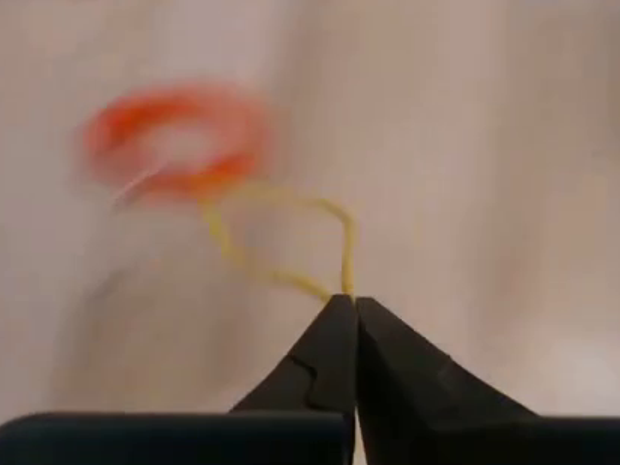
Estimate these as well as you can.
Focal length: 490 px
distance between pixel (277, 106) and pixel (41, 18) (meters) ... 0.090
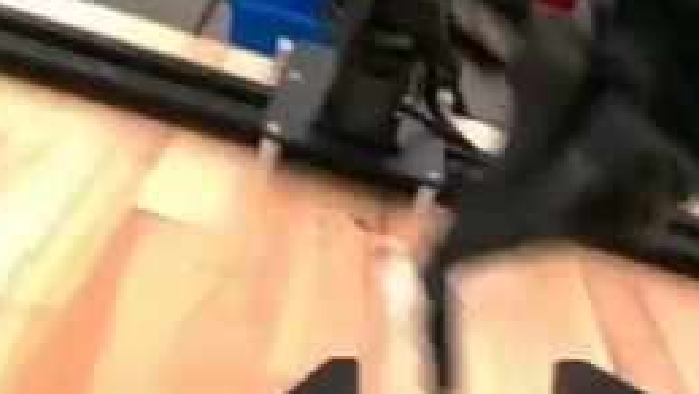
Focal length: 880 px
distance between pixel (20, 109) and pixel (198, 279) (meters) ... 0.192
